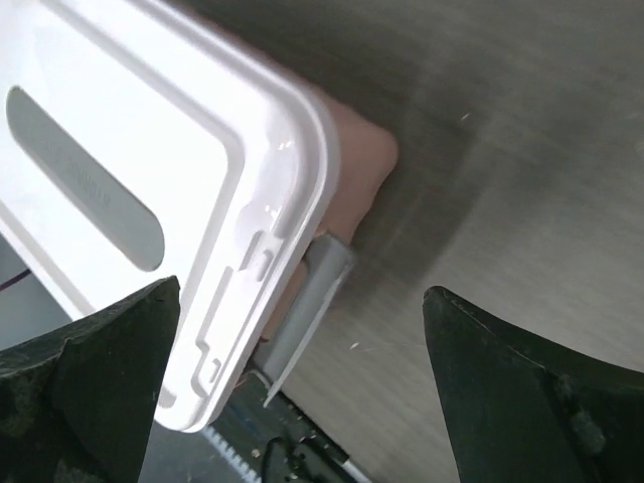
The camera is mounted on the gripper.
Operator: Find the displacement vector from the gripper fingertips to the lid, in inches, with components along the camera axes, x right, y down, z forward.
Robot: (-2.8, -2.4, 2.4)
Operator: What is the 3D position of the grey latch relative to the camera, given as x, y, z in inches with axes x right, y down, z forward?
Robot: (0.4, 0.3, 8.4)
